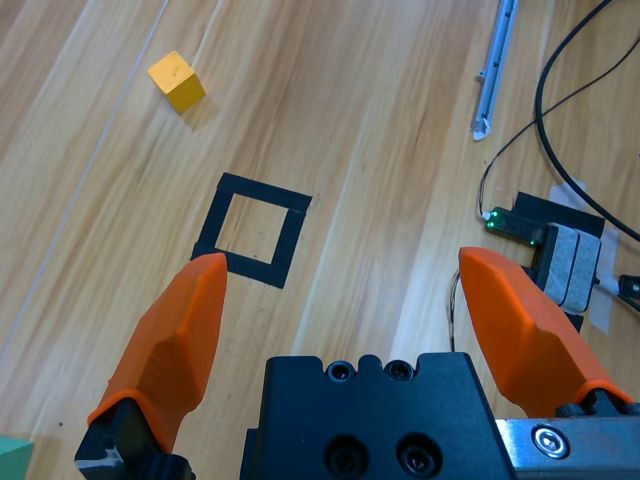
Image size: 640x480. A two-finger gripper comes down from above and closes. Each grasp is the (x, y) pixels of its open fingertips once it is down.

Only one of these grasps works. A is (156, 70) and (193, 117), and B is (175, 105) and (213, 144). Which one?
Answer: A

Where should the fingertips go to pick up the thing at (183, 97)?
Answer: [[159, 105], [202, 72]]

